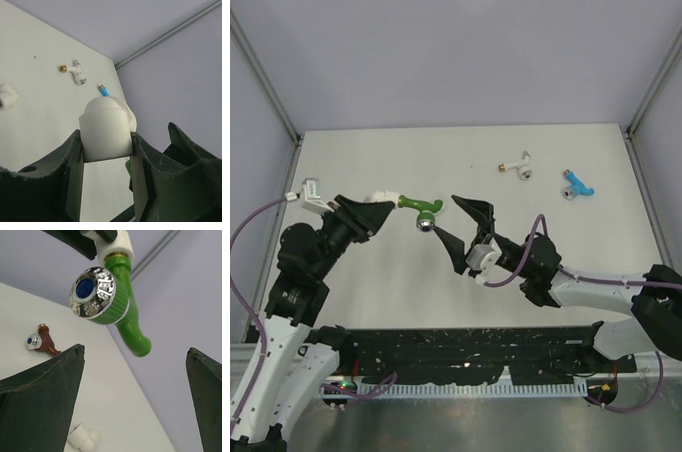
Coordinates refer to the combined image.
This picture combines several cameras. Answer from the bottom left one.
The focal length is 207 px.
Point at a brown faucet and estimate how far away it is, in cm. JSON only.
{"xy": [42, 343], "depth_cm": 48.0}
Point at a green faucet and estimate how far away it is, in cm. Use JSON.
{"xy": [106, 300], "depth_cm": 13.9}
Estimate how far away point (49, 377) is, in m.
0.094
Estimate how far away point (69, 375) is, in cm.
12.0
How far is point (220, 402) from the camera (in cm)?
8.5
